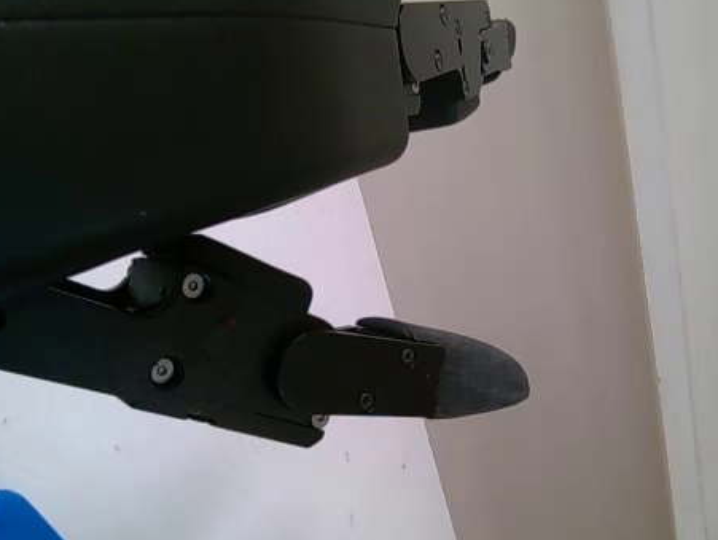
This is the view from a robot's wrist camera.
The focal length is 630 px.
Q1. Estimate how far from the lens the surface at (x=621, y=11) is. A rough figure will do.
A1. About 17 inches.

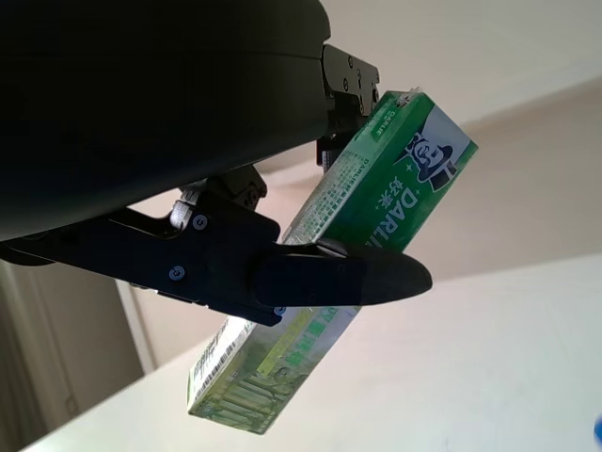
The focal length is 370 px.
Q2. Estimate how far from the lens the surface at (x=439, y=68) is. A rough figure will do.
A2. About 21 inches.

